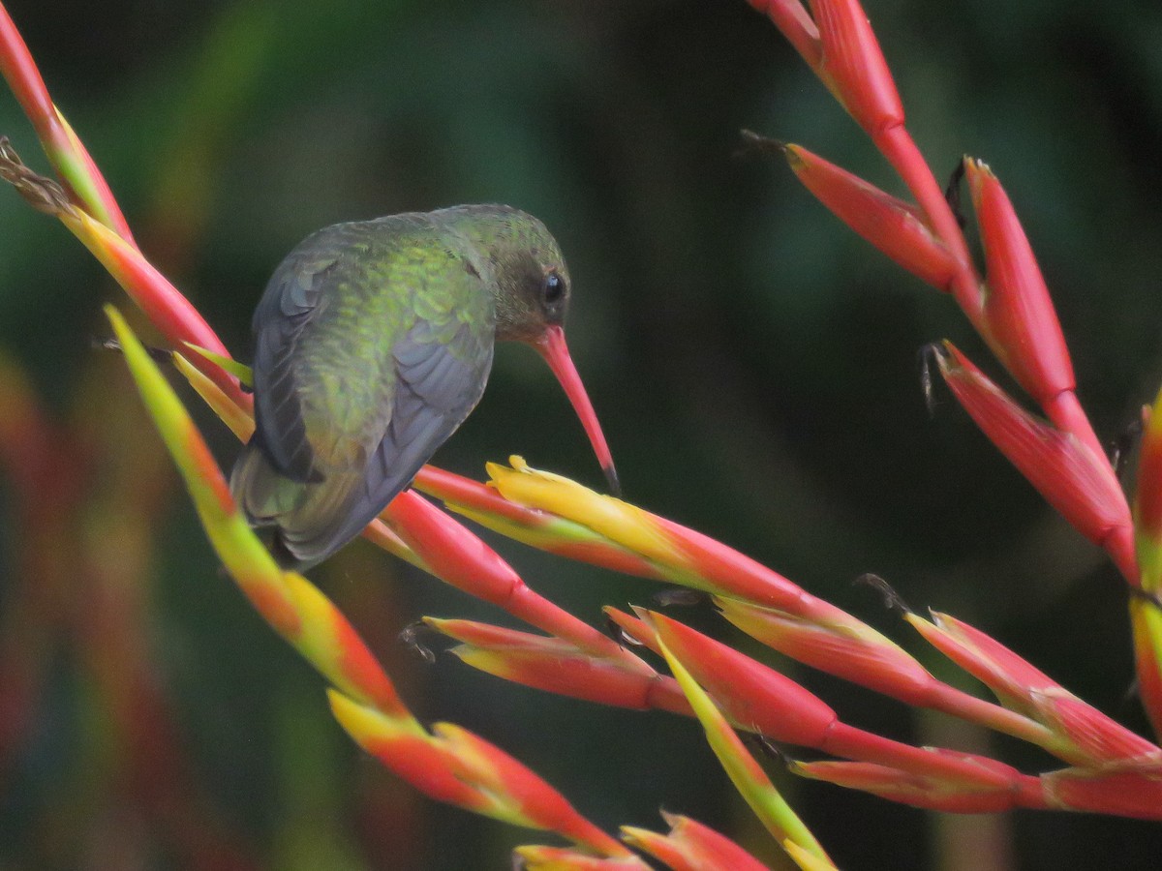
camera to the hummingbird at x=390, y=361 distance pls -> ~221 mm
